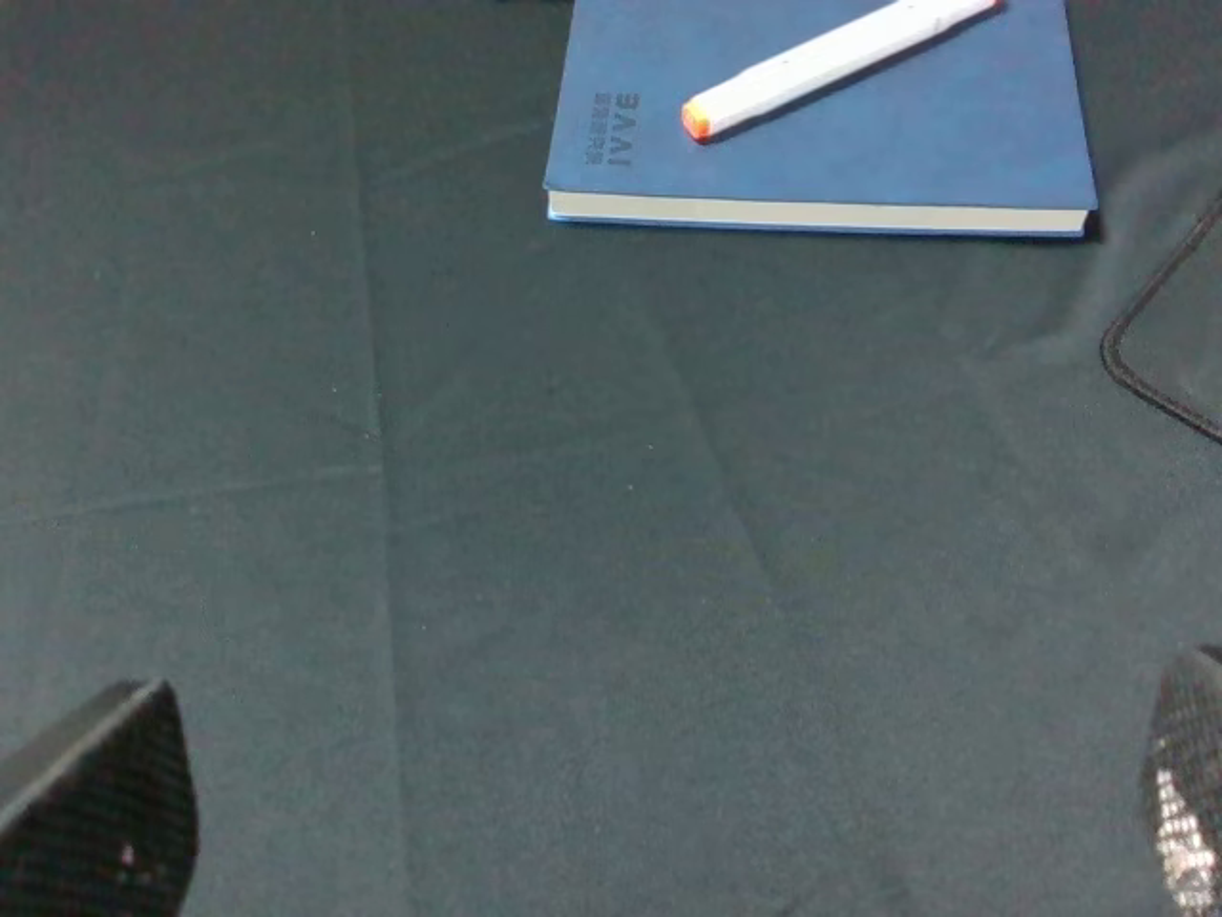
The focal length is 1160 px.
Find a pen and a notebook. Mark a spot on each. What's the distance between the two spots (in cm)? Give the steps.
Pen: pixel (835, 63), depth ~ 46.3 cm
Notebook: pixel (953, 144), depth ~ 44.4 cm
Offset in the image plane ~ 5.5 cm
Depth offset = 46.3 - 44.4 = 1.9 cm
Total distance = sqrt(offset in the image plane**2 + depth offset**2) = sqrt(5.5**2 + 1.9**2) = 5.8 cm
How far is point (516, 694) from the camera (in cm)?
34.2
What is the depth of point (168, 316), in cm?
45.5
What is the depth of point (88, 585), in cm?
37.9
